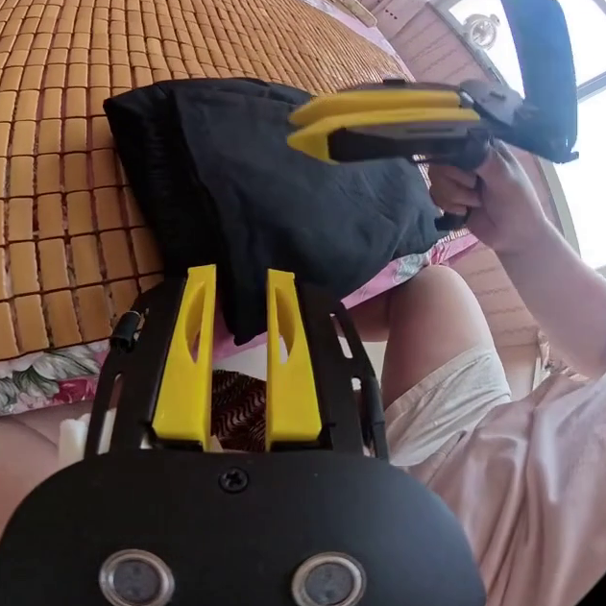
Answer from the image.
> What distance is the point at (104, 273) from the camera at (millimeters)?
163 millimeters
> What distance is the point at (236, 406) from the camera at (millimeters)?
530 millimeters
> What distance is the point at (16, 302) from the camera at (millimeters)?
116 millimeters
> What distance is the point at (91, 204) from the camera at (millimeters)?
159 millimeters
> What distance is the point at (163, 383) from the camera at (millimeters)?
68 millimeters
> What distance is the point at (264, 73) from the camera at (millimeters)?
324 millimeters
